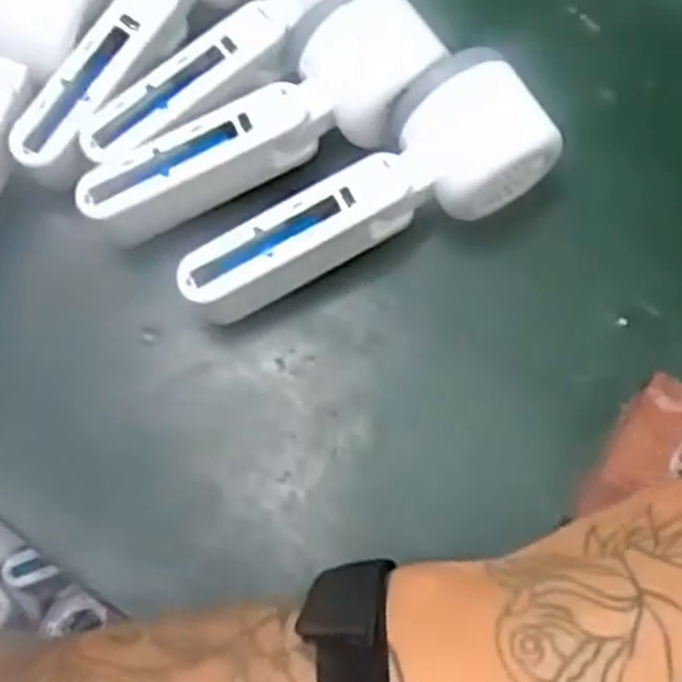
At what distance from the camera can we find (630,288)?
1.270 feet

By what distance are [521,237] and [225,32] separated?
6.15 inches

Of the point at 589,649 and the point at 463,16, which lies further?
the point at 463,16

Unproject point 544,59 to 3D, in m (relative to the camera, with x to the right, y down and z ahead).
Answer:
(0.096, -0.132, 0.408)

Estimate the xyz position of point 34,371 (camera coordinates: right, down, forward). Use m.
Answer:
(-0.129, 0.012, 0.391)

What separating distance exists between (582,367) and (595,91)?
132mm

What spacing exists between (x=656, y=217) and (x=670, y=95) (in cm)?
6.1

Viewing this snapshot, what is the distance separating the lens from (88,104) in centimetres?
37.6

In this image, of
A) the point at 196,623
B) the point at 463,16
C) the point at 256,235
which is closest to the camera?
the point at 196,623

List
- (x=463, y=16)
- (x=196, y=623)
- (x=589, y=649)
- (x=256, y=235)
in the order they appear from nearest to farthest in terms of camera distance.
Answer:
(x=589, y=649) → (x=196, y=623) → (x=256, y=235) → (x=463, y=16)

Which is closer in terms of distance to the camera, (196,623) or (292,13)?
(196,623)

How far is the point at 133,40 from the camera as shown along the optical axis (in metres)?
0.380

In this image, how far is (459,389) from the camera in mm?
377

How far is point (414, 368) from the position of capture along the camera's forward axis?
38.0cm

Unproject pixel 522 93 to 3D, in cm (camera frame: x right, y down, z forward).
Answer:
(7.6, -10.3, 36.3)

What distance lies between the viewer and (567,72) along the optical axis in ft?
1.336

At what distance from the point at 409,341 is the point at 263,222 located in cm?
8.0

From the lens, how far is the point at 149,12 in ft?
1.254

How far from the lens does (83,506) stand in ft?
1.220

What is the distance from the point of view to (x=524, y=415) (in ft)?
1.227

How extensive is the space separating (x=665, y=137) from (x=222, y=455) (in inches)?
9.65

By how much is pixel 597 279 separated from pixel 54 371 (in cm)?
23.7

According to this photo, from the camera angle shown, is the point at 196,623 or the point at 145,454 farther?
the point at 145,454
